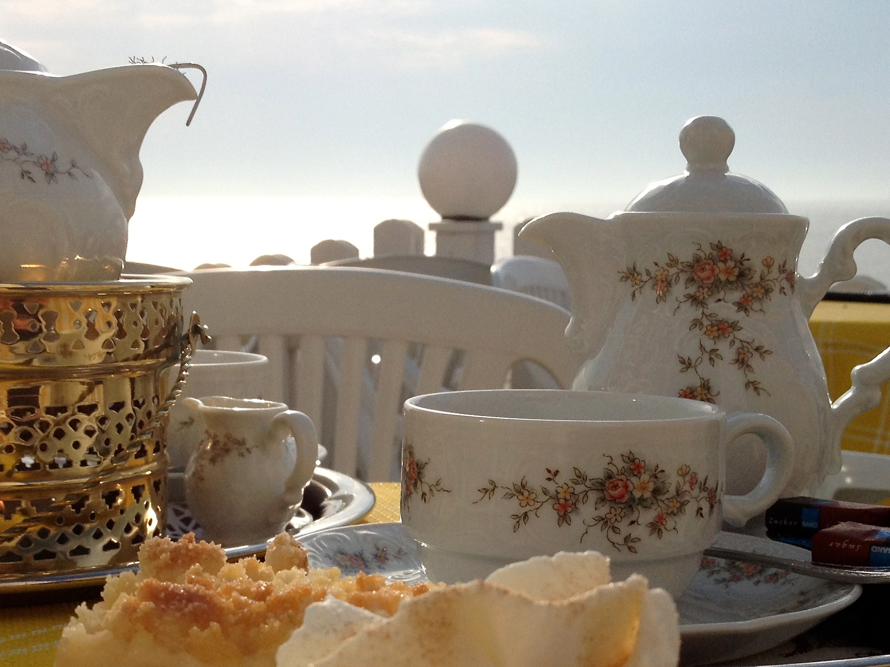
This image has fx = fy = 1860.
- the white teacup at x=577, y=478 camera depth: 558 mm
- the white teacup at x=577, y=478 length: 116 mm
